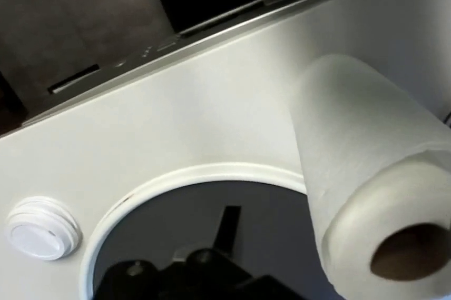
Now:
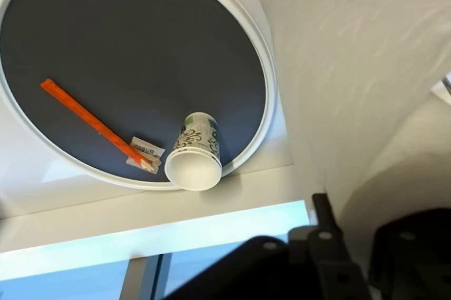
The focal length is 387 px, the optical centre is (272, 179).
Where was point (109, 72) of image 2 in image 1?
hidden
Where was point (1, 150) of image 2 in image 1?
out of view
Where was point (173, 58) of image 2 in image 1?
[277, 266]
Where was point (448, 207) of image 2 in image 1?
moved
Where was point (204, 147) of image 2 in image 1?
out of view
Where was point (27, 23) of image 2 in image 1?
[125, 250]
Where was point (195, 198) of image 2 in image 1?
out of view
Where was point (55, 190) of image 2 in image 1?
out of view
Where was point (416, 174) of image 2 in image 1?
moved
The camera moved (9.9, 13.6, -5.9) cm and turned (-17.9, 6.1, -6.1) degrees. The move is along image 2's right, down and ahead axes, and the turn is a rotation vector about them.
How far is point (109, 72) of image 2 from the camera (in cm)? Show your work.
Same point in image 1: hidden, so can't triangulate
Estimated depth ≈ 61.7 cm
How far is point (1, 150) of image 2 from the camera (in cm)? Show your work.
Same point in image 1: out of view, so can't triangulate
Estimated depth ≈ 74.6 cm
